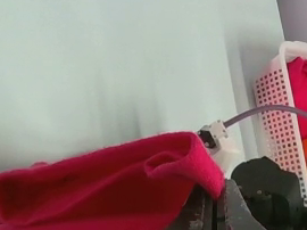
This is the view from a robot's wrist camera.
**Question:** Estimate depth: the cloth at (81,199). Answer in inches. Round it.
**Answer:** In this image, the depth of the cloth at (81,199) is roughly 8 in.

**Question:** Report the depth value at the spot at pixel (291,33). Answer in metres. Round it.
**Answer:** The spot at pixel (291,33) has a depth from the camera of 1.04 m.

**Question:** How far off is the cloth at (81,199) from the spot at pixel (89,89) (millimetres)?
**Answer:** The spot at pixel (89,89) and the cloth at (81,199) are 440 mm apart.

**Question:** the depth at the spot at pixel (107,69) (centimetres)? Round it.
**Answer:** In this image, the depth of the spot at pixel (107,69) is roughly 65 cm.

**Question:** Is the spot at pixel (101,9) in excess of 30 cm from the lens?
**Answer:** Yes

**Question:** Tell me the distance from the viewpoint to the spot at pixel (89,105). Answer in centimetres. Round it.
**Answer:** The distance between the lens and the spot at pixel (89,105) is 62 cm.

